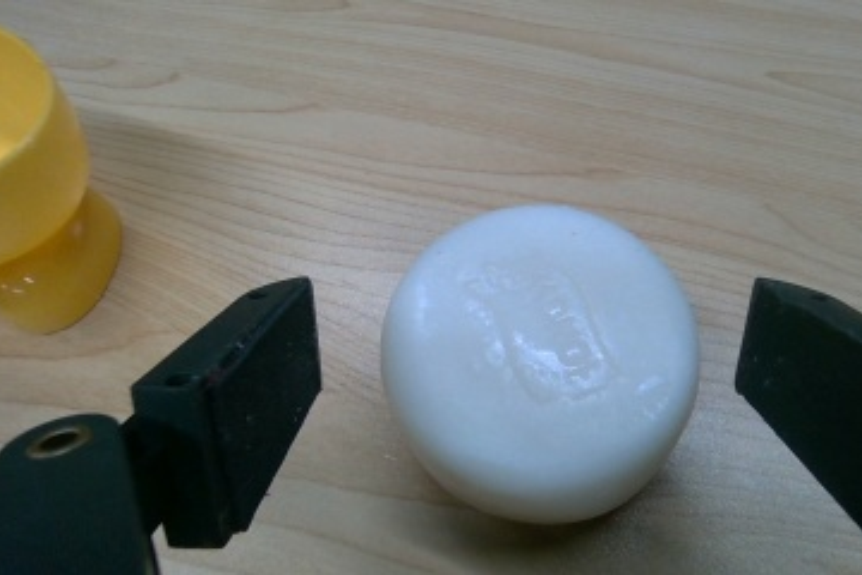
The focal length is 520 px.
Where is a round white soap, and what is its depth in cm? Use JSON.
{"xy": [539, 339], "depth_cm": 10.0}
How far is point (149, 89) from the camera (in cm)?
20.5
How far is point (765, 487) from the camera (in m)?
0.12
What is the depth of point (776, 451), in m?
0.12
